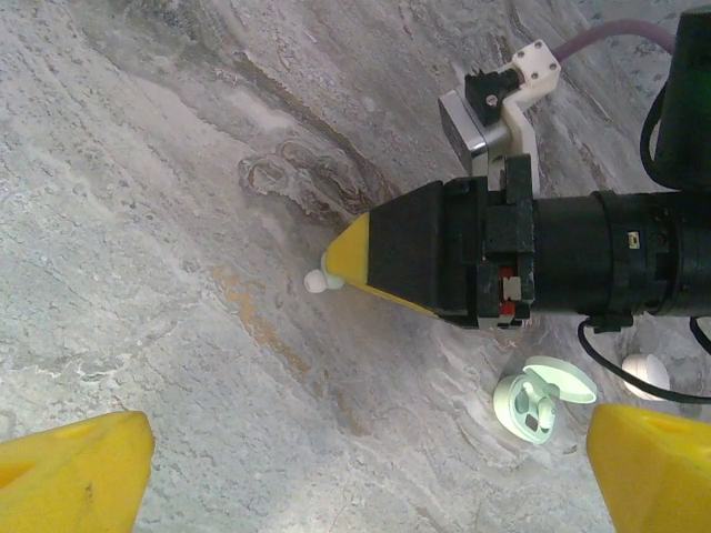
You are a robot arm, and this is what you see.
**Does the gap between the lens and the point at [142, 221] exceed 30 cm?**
No

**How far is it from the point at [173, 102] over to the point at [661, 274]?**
23.3 cm

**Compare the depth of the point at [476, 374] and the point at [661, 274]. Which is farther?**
The point at [476, 374]

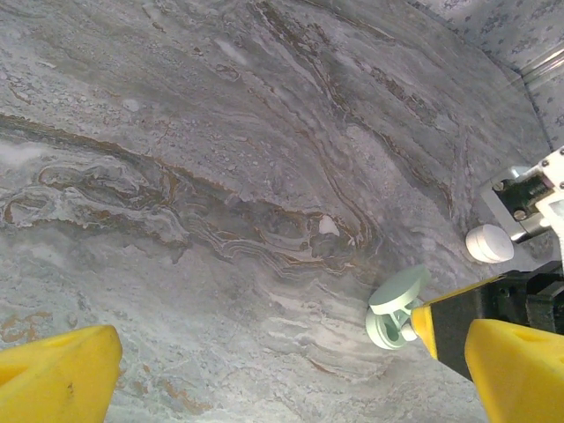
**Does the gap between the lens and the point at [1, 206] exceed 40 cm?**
No

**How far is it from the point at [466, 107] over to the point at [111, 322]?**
55.8 cm

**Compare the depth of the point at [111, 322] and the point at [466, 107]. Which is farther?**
The point at [466, 107]

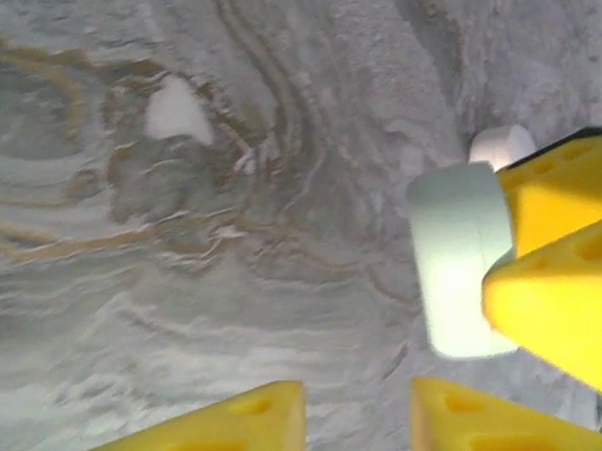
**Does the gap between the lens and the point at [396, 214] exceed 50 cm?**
No

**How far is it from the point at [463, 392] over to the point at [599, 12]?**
73.7 cm

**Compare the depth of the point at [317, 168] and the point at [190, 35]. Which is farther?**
The point at [317, 168]

